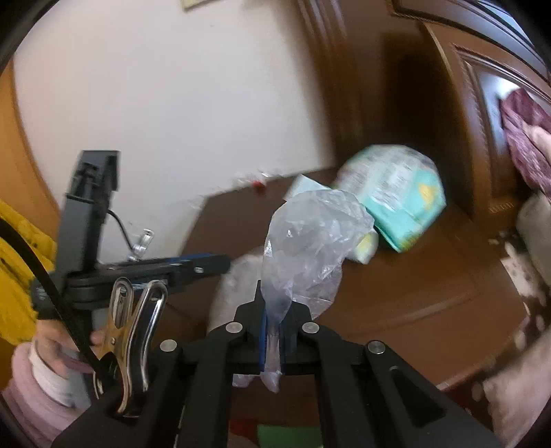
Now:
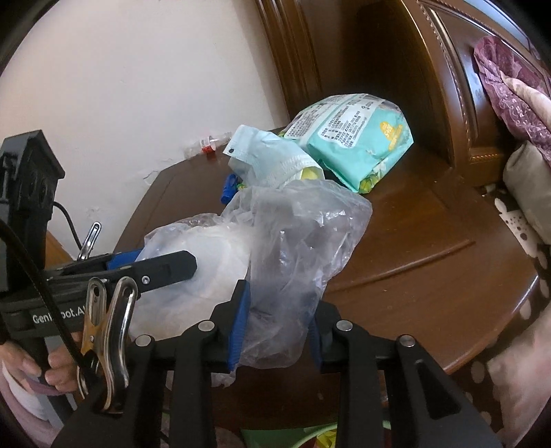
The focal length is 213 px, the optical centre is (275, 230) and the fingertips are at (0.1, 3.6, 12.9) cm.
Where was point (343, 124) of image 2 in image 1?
[391, 187]
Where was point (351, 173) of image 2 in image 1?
[396, 234]
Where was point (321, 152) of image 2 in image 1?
[374, 214]
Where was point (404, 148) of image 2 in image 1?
[438, 209]
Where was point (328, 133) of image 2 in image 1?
[379, 196]
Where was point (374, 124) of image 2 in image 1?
[415, 186]
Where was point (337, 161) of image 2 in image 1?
[386, 224]
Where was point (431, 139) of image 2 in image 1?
[458, 193]
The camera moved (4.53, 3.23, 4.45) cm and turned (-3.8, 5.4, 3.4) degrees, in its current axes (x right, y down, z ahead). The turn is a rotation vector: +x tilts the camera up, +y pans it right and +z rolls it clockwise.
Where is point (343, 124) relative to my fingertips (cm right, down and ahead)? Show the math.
In image 1: (391, 187)
Lens distortion: too large to triangulate
Depth by eye ≈ 18.9 cm
Right of the camera ≈ 6.9 cm
Down from the camera ≈ -10.8 cm
Offset = (right, down, depth) - fingertips = (6.9, -10.8, 18.9) - (0.1, 3.6, 12.9) = (6.8, -14.4, 6.0) cm
Between the fingers? no
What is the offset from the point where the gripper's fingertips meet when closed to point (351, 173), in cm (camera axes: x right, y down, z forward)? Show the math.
In image 1: (396, 234)
Lens distortion: too large to triangulate
Depth by eye ≈ 17.0 cm
Right of the camera ≈ 6.5 cm
Down from the camera ≈ -4.9 cm
Offset = (right, down, depth) - fingertips = (6.5, -4.9, 17.0) - (0.1, 3.6, 12.9) = (6.4, -8.5, 4.1) cm
Between the fingers? no
